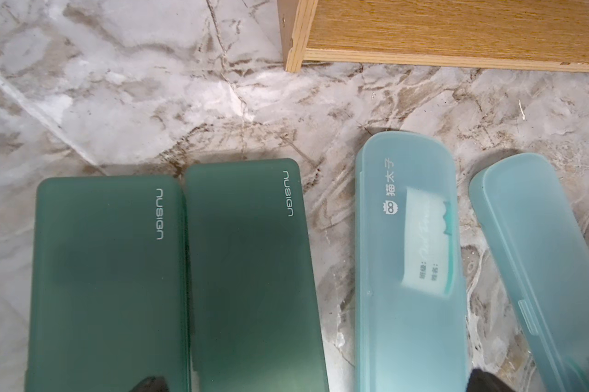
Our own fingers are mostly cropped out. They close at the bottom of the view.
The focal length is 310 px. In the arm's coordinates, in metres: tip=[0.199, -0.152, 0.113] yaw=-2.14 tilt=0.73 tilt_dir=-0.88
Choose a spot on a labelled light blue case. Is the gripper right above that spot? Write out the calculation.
Labelled light blue case: at (408, 311)
Spot straight below the gripper: (281, 345)
Gap right in the picture ≈ 0.083 m
Gap up in the picture ≈ 0.015 m
Picture right, in the arm's axes = (cos(yaw), sin(yaw)) = (cos(-2.14), sin(-2.14)) = (-0.539, -0.842)
Picture up, in the arm's axes = (-sin(yaw), cos(yaw)) = (0.842, -0.539)
Move = gap right * picture right + gap up * picture up = 0.083 * (-0.539, -0.842) + 0.015 * (0.842, -0.539) = (-0.032, -0.078) m
Target = tip + move = (0.199, -0.152) + (-0.032, -0.078) = (0.167, -0.230) m
Distance to move = sqrt((-0.032)^2 + (-0.078)^2) = 0.084 m
Lined up (within 0.02 m)? 0.084 >= 0.02, so no
